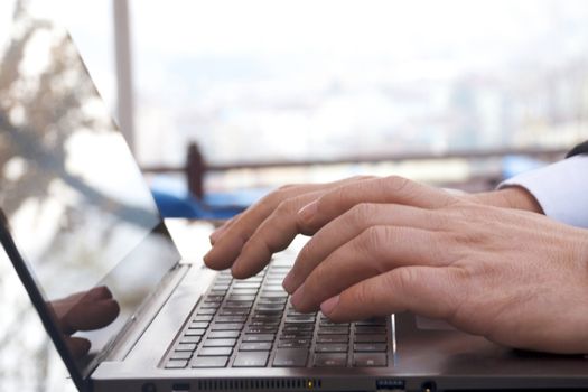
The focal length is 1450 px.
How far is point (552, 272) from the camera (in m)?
0.68
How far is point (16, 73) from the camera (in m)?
0.76
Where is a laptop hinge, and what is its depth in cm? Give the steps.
Pixel: (145, 316)
Edge pixels: (96, 364), (185, 264)
Size in pixels = sqrt((185 - 96)^2 + (364 - 264)^2) = 134 px
Real size ≈ 7.0 cm
Distance from the camera = focal length * real size / size in pixels = 1450 * 7.0 / 134 = 75.7 cm
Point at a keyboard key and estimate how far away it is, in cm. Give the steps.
Pixel: (251, 360)
Edge pixels: (233, 361), (269, 356)
Size in pixels = sqrt((269 - 233)^2 + (361 - 356)^2) = 36 px
Real size ≈ 1.7 cm
Distance from the camera = focal length * real size / size in pixels = 1450 * 1.7 / 36 = 68.5 cm
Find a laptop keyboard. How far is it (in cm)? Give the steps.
Pixel: (271, 329)
Edge pixels: (186, 323), (390, 343)
Size in pixels = sqrt((390 - 186)^2 + (343 - 323)^2) = 205 px
Real size ≈ 10.1 cm
Distance from the camera = focal length * real size / size in pixels = 1450 * 10.1 / 205 = 71.4 cm
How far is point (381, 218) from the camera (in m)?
0.72
